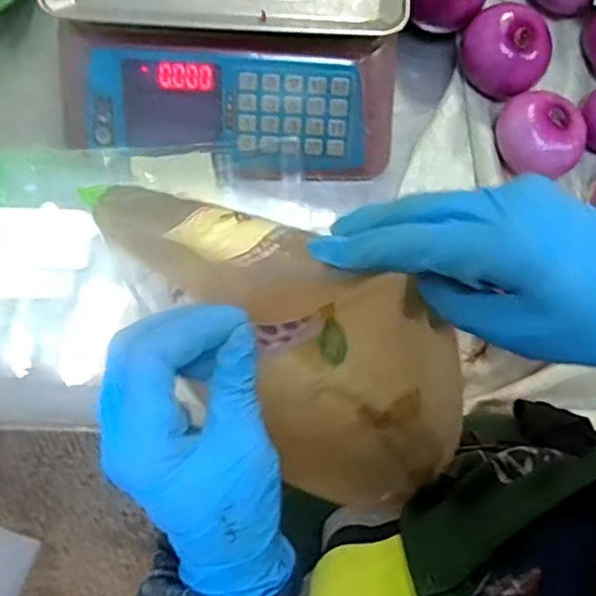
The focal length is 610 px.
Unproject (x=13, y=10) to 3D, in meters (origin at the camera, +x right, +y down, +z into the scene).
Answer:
(-0.312, -0.317, 0.661)

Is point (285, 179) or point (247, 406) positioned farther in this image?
point (285, 179)

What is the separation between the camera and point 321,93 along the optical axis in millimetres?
578

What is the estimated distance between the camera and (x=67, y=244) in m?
0.614

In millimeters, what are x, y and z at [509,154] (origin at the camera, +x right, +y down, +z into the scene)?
(213, -144, 604)

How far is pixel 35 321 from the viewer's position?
1.990 feet

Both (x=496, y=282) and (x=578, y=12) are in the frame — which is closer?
(x=496, y=282)

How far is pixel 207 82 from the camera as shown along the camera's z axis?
22.95 inches

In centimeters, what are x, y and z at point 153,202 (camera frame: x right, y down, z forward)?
(-10.9, -7.3, 46.1)

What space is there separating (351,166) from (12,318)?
1.193ft

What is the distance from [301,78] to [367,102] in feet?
0.226

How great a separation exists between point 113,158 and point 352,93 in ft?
0.808

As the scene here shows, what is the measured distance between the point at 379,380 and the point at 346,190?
0.310 m

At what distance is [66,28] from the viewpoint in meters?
0.566

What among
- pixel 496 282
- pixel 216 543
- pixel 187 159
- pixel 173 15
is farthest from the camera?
pixel 187 159

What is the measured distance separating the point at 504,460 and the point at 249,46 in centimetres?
41.9

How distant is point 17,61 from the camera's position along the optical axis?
25.89 inches

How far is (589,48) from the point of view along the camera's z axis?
2.094 ft

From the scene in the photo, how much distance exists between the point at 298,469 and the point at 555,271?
197mm

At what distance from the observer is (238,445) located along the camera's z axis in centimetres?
28.0

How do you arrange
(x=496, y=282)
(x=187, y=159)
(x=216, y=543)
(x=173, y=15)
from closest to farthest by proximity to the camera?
(x=496, y=282)
(x=216, y=543)
(x=173, y=15)
(x=187, y=159)

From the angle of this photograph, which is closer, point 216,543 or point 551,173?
point 216,543

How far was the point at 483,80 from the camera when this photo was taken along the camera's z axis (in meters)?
0.612
